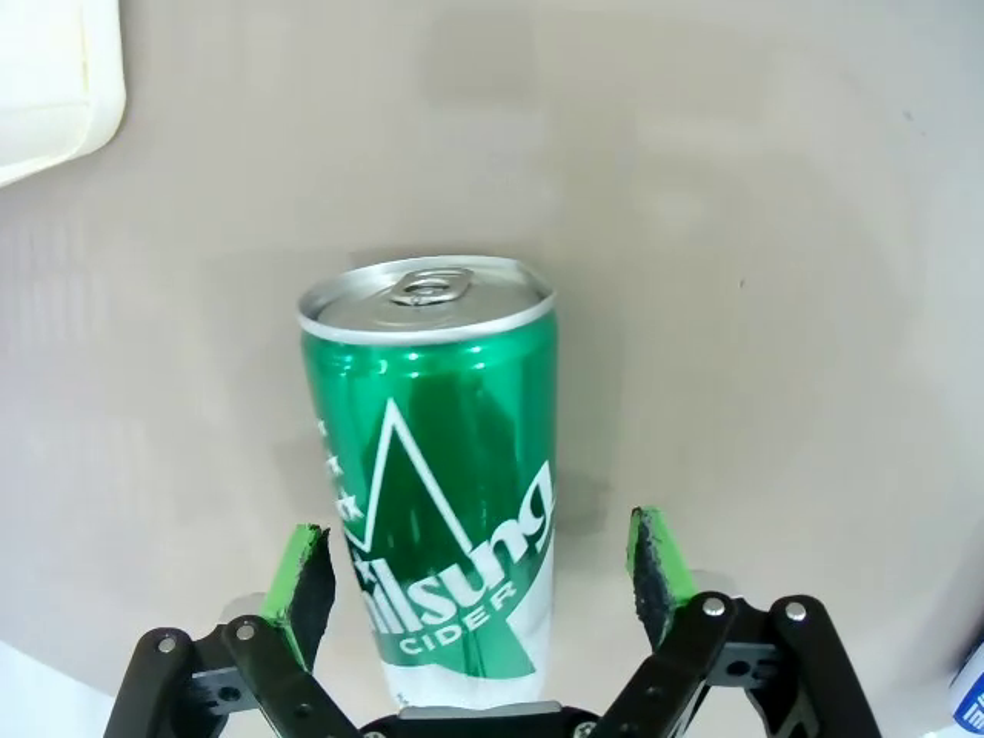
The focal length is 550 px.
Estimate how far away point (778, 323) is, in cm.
13.0
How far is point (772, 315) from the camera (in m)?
0.129
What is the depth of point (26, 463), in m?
0.188
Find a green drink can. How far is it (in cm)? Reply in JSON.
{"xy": [437, 460], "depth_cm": 10.1}
